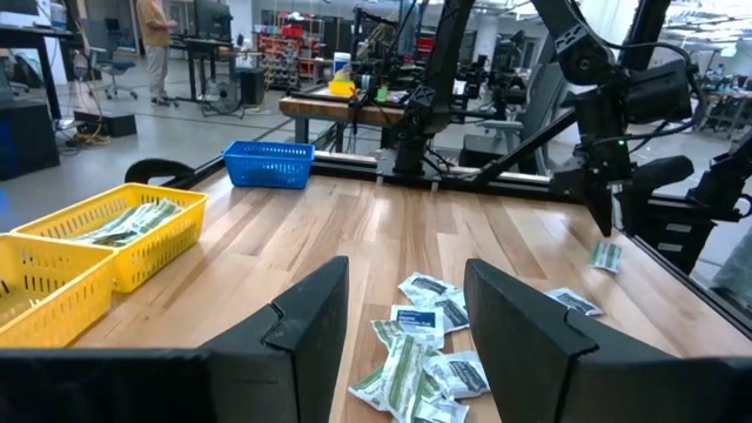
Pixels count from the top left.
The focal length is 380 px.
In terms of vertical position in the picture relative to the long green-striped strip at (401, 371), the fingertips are further up.
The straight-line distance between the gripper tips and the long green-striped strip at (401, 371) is 9 inches.
